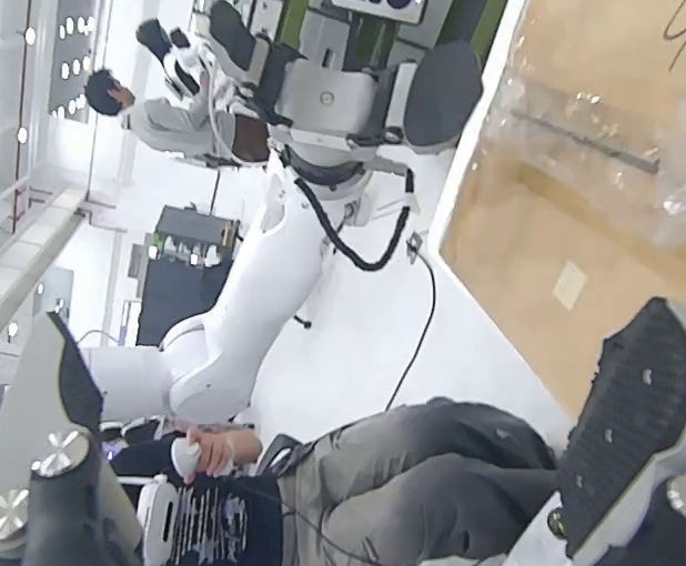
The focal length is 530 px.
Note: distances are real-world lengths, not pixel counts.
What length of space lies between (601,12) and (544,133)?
0.225 feet

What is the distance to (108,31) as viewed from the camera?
6.114 meters

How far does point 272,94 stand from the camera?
12.55 inches

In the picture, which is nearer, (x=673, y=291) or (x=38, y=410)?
(x=38, y=410)

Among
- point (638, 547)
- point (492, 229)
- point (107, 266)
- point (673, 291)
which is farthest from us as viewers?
point (107, 266)

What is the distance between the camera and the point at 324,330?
313.7cm

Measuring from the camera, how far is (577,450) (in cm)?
9.1

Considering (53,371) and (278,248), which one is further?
(278,248)

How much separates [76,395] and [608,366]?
96mm

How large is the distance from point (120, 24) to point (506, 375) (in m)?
6.411

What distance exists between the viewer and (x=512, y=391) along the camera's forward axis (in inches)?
58.33

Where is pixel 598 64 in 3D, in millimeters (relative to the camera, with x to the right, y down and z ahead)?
(133, -113, 270)

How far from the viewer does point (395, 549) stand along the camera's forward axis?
0.947m

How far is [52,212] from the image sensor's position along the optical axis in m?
6.130

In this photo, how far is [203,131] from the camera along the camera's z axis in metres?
3.056

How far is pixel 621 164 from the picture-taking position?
0.246 meters

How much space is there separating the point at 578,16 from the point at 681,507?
30.5 centimetres

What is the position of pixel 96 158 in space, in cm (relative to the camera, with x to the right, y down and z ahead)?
(-294.7, -146.3, 625.6)

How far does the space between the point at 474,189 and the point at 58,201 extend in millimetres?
6856

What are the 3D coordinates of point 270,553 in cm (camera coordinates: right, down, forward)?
(-14.8, 53.8, 103.1)

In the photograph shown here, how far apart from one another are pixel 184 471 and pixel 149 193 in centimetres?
567.1

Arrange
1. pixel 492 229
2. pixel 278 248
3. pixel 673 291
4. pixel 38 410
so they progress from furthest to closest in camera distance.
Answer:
pixel 278 248 → pixel 492 229 → pixel 673 291 → pixel 38 410
